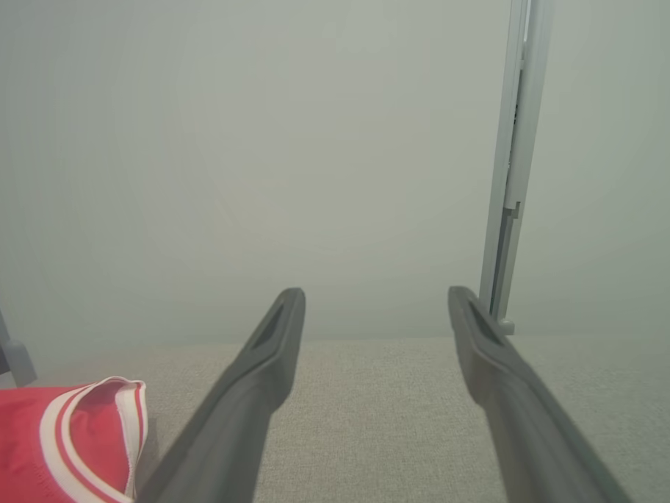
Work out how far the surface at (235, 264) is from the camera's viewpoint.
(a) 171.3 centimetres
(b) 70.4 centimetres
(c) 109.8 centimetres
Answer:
b
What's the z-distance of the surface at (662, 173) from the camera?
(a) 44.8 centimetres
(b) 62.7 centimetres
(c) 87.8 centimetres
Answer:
b
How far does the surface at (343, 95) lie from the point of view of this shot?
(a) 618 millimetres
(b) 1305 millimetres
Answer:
a
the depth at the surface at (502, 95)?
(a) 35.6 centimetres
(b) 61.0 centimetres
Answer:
b
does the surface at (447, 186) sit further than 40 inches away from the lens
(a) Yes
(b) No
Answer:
b
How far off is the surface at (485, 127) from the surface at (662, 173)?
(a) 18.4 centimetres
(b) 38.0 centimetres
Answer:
b
